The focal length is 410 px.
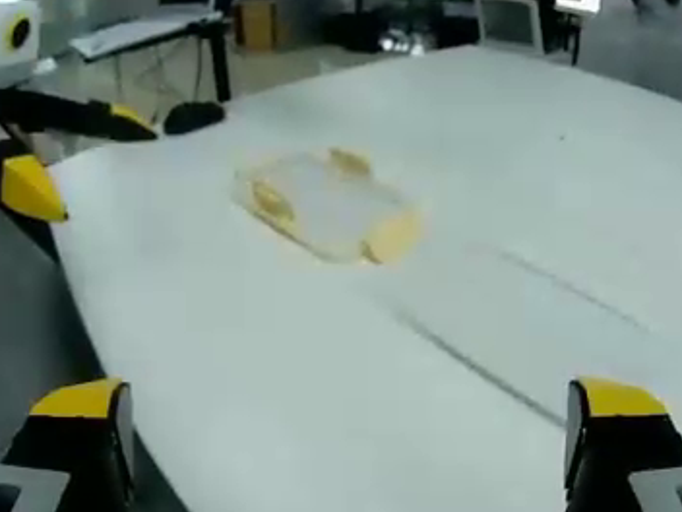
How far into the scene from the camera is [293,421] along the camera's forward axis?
0.211 m

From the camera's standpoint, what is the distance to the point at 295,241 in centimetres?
33.9

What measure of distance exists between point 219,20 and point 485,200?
0.576 metres

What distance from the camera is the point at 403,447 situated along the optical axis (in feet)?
0.643

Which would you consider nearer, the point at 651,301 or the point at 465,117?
the point at 651,301

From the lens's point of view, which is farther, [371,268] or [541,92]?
[541,92]

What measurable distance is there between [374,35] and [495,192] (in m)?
4.648

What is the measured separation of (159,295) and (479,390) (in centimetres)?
22.9

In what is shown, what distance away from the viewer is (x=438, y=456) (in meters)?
0.190

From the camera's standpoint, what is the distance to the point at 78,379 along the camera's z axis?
230mm

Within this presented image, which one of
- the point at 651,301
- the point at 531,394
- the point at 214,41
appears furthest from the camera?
the point at 214,41

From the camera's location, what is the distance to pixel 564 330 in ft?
0.807

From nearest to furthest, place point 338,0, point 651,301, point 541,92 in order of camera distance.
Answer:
point 651,301, point 541,92, point 338,0

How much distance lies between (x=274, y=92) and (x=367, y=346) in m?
0.594

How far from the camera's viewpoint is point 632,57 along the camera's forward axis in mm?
966

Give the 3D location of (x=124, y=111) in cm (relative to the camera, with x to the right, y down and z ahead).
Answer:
(-17.0, -10.6, 27.3)

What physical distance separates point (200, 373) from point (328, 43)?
5071mm

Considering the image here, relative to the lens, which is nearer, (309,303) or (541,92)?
(309,303)

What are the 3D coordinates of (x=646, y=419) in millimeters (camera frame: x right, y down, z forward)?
(72, 43, 73)

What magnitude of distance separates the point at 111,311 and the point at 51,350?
5.8cm

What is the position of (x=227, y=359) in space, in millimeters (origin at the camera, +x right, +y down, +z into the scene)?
(-70, 66, 244)

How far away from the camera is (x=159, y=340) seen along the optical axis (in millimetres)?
255

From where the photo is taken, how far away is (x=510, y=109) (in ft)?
2.005
